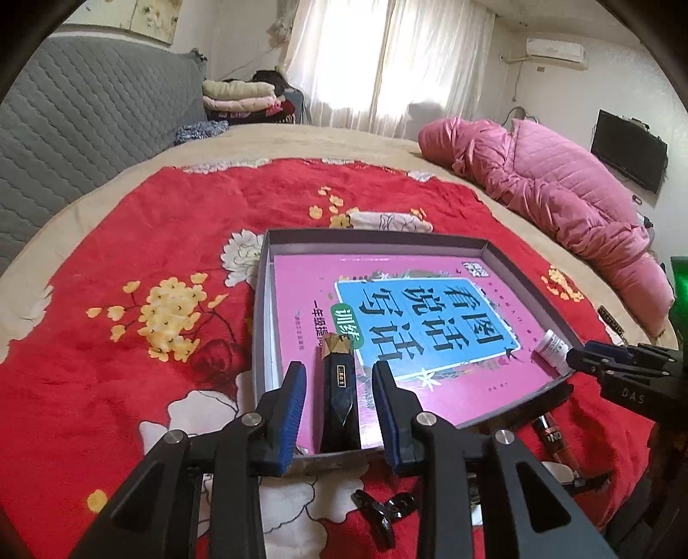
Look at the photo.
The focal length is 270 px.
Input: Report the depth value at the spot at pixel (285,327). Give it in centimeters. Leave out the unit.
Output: 20.5
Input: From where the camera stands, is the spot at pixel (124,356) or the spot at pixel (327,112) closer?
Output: spot at pixel (124,356)
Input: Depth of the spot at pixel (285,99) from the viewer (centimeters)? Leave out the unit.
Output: 189.3
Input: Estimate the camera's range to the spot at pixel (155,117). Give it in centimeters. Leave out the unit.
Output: 67.9
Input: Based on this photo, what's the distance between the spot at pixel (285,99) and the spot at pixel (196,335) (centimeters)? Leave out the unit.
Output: 259.0
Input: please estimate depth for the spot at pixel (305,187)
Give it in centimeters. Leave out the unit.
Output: 42.1
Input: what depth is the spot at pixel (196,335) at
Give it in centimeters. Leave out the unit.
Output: 18.9
